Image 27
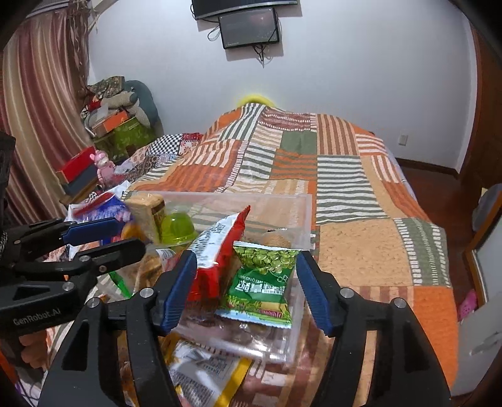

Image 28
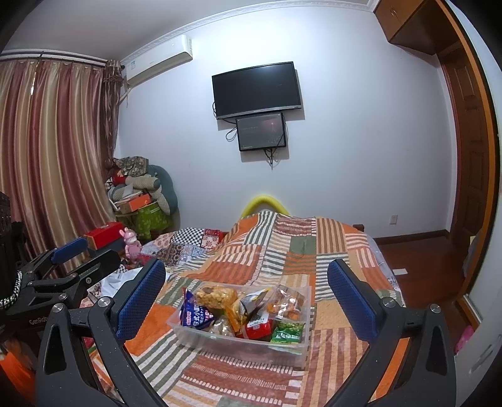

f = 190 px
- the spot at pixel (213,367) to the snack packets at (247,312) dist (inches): 5.0
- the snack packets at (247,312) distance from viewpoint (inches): 12.2
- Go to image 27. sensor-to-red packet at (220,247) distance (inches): 6.2
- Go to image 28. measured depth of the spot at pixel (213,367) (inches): 10.0
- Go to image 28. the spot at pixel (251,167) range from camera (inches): 65.8
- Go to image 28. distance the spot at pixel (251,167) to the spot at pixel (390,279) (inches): 55.1
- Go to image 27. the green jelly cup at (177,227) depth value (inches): 9.6
